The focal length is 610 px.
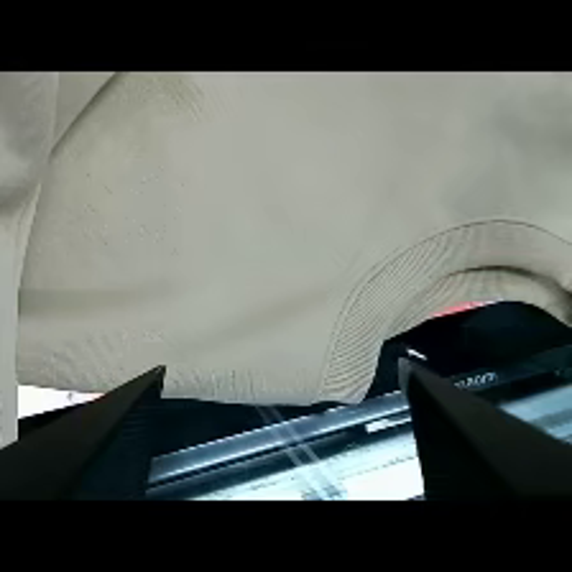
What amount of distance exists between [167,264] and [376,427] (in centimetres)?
13.8

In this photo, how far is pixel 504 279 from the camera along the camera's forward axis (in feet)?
1.081

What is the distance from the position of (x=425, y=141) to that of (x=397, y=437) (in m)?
0.152

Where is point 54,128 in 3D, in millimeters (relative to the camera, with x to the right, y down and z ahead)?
(-86, -67, 248)

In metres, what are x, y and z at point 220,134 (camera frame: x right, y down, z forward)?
(-0.020, -0.072, 0.272)

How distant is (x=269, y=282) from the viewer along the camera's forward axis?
0.287 m

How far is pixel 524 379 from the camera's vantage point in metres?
0.345

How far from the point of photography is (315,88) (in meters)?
0.282

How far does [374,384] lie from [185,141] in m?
0.152

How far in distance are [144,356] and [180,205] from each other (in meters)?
0.069

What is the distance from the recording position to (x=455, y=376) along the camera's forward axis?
1.085 feet

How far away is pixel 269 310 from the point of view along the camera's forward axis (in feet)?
0.949

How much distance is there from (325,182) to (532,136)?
0.116m

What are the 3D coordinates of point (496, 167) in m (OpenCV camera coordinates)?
(0.117, -0.066, 0.313)

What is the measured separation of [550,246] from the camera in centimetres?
32.9

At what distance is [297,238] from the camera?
0.288 m

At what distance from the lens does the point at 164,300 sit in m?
0.275
